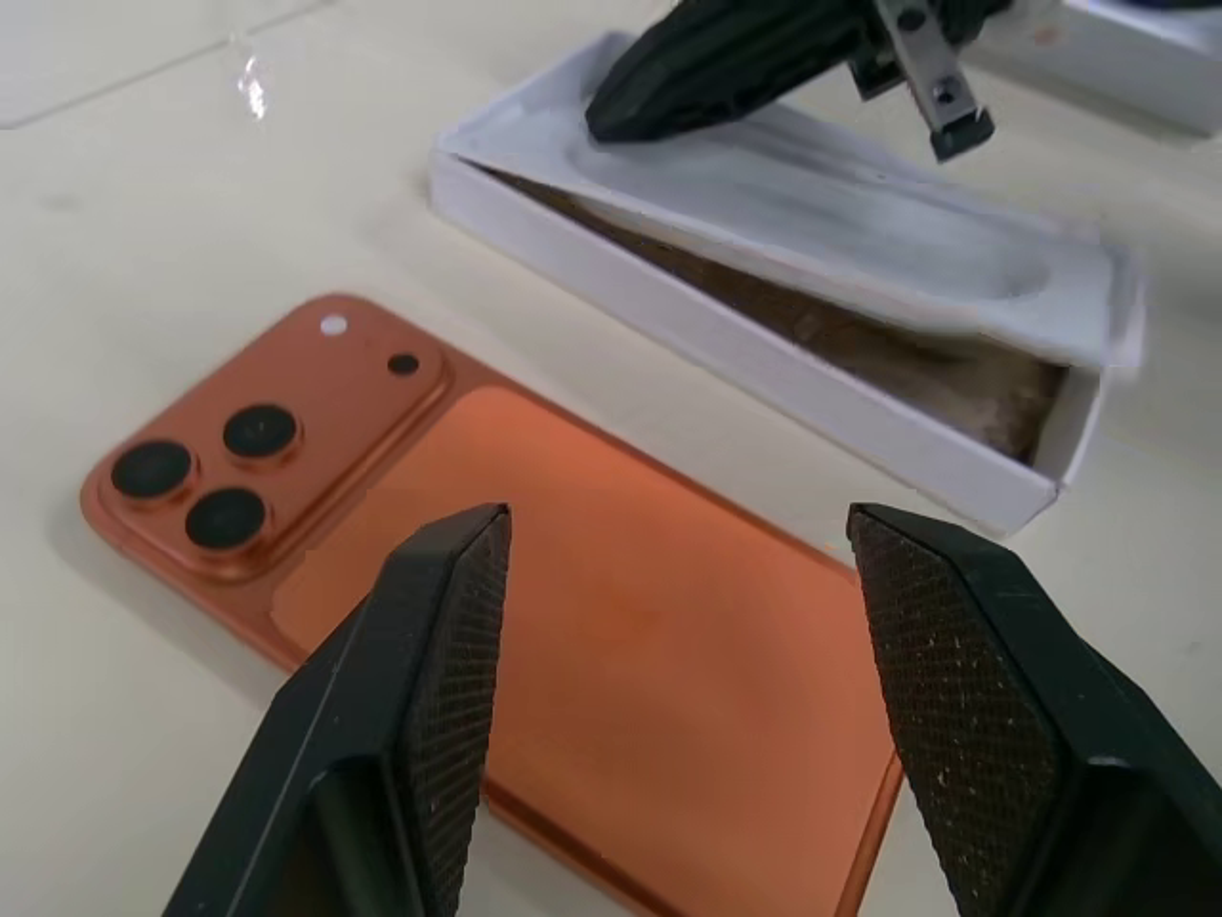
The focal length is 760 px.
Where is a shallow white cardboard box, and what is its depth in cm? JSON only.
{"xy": [762, 352], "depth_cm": 18.7}
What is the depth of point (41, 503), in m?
0.153
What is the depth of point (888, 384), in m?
0.191
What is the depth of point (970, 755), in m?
0.070
